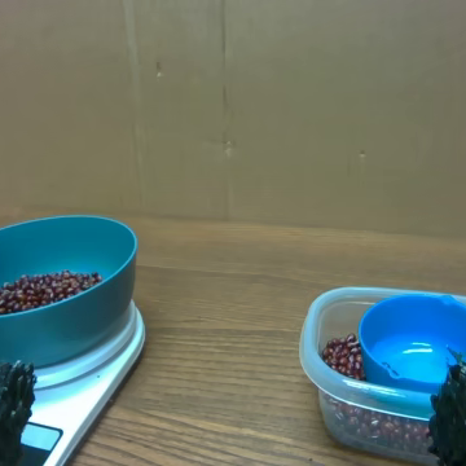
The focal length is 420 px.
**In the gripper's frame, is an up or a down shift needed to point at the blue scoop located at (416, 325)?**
down

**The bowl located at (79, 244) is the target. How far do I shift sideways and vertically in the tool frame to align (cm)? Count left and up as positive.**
[+16.1, -11.4]

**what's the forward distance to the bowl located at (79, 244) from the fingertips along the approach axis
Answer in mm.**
302

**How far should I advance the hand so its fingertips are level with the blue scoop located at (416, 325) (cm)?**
19.6

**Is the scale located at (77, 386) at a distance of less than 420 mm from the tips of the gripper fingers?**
Yes

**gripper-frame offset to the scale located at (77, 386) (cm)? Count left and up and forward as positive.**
[+12.4, -16.9, +16.8]

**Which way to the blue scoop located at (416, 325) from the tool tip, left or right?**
right

